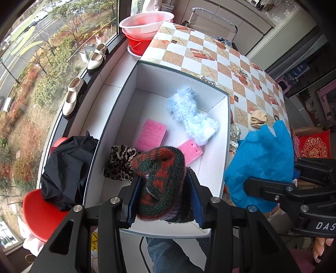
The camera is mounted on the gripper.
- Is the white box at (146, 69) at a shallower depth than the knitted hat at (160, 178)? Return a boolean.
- false
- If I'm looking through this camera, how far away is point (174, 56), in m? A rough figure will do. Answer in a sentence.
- Point (174, 56) appears at a camera distance of 0.35 meters.
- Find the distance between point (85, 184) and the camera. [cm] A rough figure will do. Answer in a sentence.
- The camera sees point (85, 184) at a depth of 37 centimeters.
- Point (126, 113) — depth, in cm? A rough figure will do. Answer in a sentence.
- The camera is separated from point (126, 113) by 28 centimeters.
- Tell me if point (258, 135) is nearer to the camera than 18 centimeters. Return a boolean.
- true
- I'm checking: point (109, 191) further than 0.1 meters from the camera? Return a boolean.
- true
